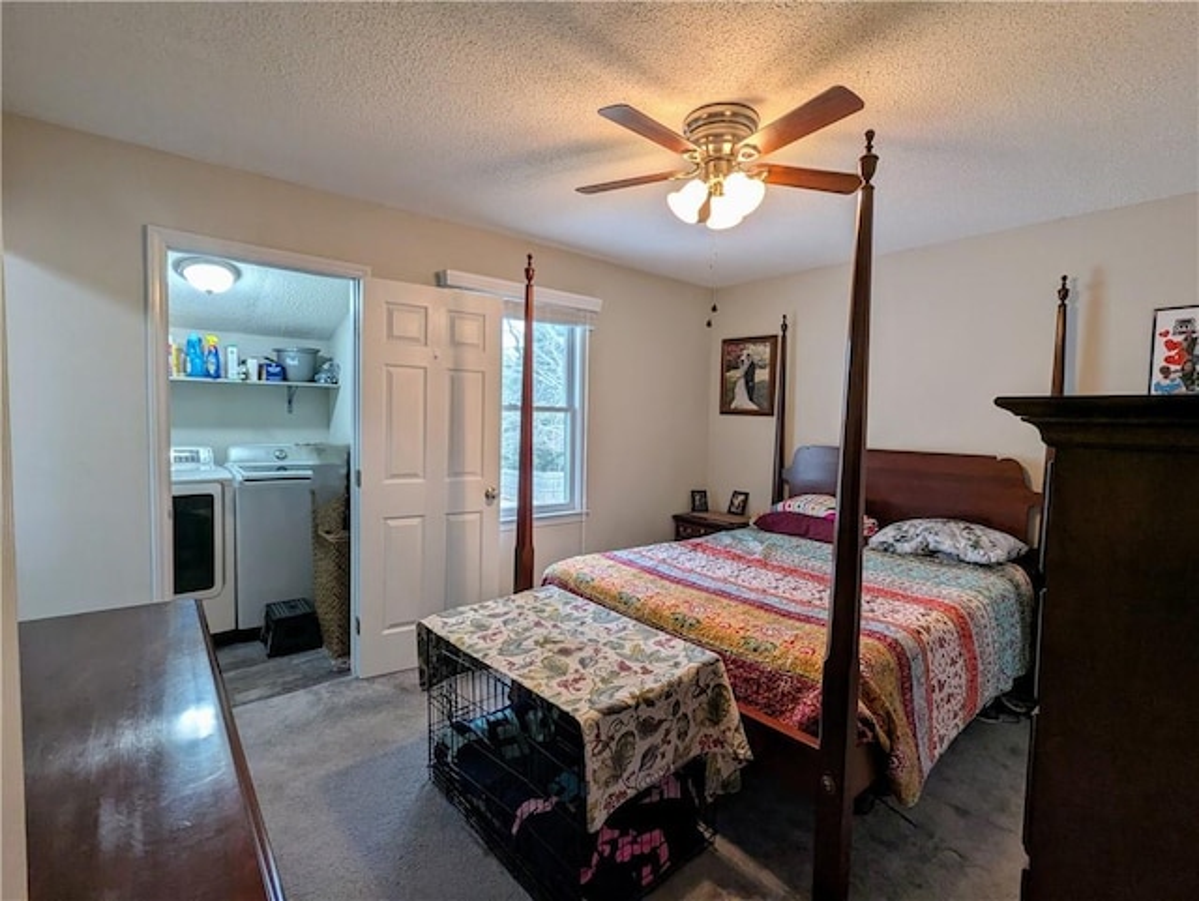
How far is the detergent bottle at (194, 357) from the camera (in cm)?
366.6
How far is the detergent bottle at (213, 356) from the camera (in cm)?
371.3
